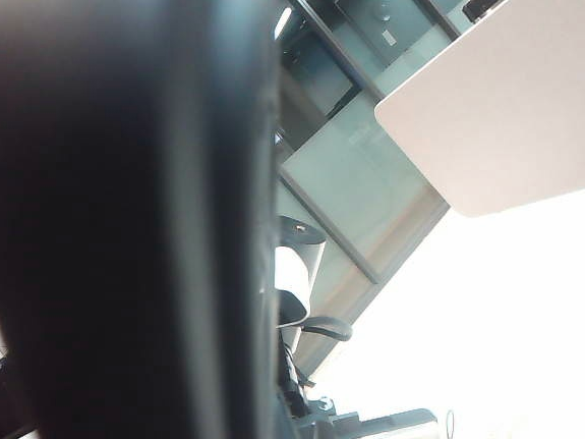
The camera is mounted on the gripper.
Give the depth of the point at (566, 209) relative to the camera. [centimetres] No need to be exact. 82 cm.
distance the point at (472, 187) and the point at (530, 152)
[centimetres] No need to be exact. 16 cm.
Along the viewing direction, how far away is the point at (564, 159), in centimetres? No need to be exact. 75 cm.
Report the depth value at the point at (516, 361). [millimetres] 595 mm.
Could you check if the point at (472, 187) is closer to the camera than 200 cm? Yes.
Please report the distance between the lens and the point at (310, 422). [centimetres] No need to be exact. 19 cm.
